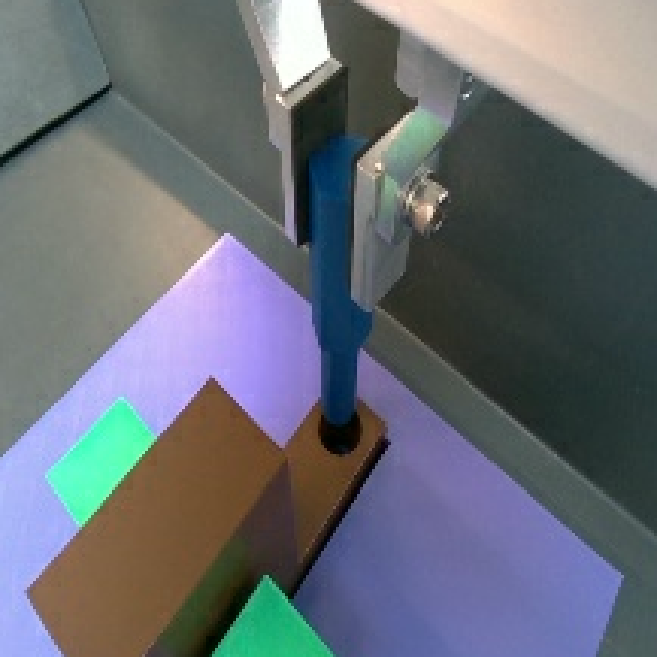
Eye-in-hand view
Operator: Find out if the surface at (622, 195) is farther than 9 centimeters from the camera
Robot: yep
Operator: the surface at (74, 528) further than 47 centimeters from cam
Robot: nope
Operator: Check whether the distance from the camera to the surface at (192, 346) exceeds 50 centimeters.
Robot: nope
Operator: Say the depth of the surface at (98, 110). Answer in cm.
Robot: 42 centimeters
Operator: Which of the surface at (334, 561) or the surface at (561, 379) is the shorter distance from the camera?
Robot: the surface at (334, 561)
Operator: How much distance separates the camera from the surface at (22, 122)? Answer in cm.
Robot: 39 centimeters
